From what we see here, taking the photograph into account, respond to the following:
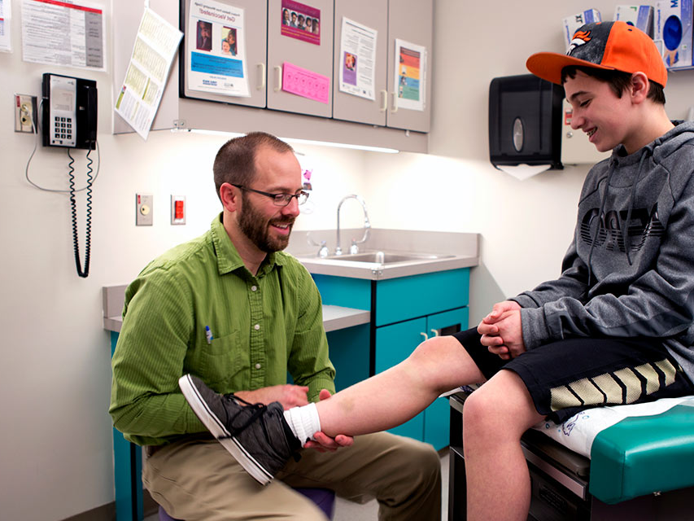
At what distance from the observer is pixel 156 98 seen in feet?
6.85

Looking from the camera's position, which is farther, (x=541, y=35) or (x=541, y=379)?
(x=541, y=35)

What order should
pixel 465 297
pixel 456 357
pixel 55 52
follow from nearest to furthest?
pixel 456 357 < pixel 55 52 < pixel 465 297

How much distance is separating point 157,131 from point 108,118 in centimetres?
17

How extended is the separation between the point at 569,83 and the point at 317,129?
4.32ft

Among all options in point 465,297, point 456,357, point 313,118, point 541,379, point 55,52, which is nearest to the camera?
point 541,379

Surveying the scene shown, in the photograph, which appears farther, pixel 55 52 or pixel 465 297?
pixel 465 297

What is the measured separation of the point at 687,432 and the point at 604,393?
16 cm

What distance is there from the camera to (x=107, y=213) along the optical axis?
7.32ft

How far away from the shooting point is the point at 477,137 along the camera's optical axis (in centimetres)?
311

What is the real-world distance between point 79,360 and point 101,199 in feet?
1.84

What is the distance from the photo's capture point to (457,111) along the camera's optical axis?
125 inches

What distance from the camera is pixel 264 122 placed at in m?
2.36

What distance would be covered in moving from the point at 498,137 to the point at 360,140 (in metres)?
0.65

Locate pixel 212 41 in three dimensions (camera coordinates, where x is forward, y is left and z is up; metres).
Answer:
(2.12, 0.45, 0.73)

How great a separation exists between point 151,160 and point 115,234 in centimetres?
31

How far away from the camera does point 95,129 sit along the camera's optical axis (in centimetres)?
210

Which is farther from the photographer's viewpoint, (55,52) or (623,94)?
(55,52)

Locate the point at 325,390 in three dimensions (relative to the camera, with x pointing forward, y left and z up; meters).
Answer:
(1.53, 0.05, -0.31)

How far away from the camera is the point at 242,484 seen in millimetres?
1334

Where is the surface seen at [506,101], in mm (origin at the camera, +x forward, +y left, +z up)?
(2874, -725, 722)

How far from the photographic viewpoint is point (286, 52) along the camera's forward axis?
238 cm

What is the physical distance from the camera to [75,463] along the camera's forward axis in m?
2.23
